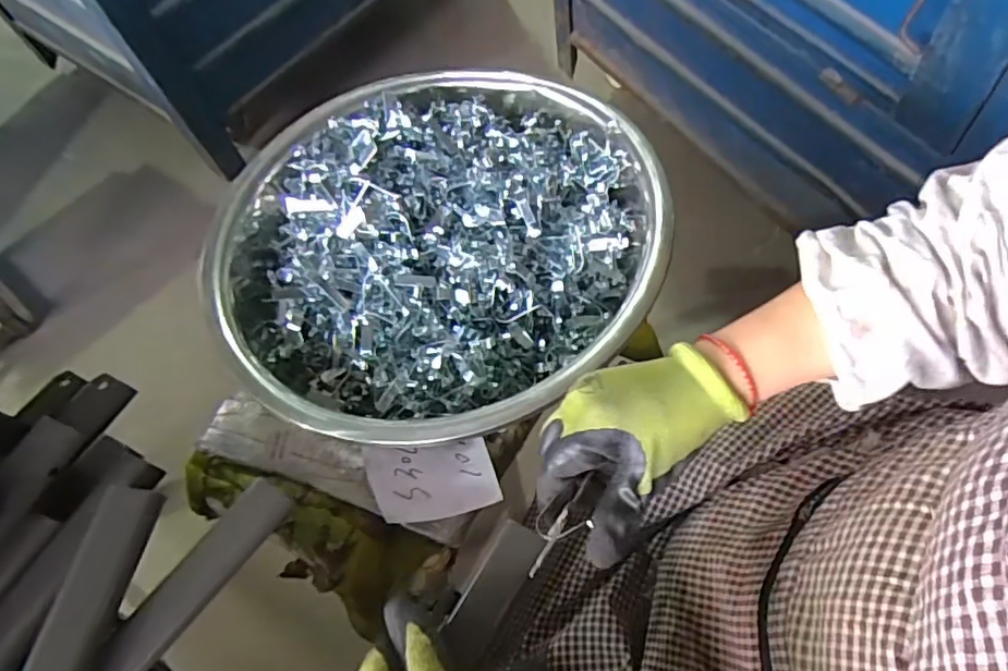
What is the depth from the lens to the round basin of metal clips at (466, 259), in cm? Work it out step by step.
Edge pixels: (201, 259), (669, 259)
Actual span parallel to the image plane ≈ 40.1 cm
Span in the image = 669 - 201 = 468 px
Focal length ≈ 600 px
Distance from the camera = focal length · actual span / span in the image = 600 · 40.1 / 468 = 51.4 cm
